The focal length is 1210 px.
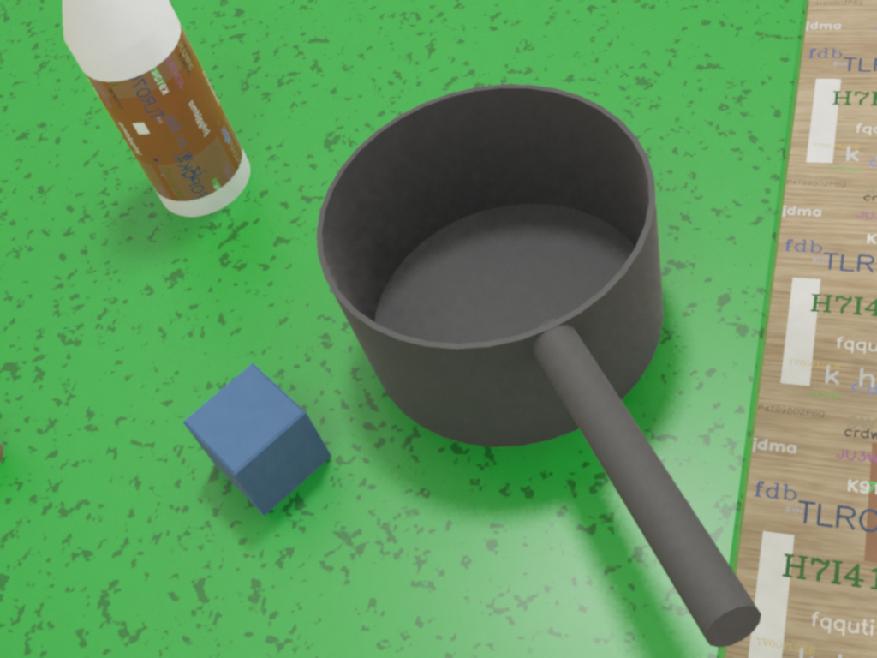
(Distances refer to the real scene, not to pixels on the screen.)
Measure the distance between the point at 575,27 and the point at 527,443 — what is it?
1.033 ft

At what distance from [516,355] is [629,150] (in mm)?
132

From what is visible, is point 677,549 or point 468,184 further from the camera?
point 468,184

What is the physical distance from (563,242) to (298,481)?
0.201 meters

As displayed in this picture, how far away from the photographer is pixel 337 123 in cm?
79.5

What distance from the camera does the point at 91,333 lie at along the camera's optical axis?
735 millimetres

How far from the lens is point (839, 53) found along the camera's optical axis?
64.25 inches

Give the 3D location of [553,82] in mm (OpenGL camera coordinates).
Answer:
(74, 157, -773)

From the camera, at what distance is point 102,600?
2.053 feet

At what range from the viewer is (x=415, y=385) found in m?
0.598

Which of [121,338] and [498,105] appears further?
[121,338]

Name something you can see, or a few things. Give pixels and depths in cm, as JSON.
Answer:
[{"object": "pot", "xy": [510, 259], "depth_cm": 69.2}]

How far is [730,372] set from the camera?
0.623m

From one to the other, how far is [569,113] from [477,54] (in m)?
0.185

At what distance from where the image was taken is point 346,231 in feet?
2.118

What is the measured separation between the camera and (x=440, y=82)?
2.611 feet

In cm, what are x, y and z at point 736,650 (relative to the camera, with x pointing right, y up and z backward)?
(29.6, -31.9, -120.1)

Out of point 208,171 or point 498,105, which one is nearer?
point 498,105
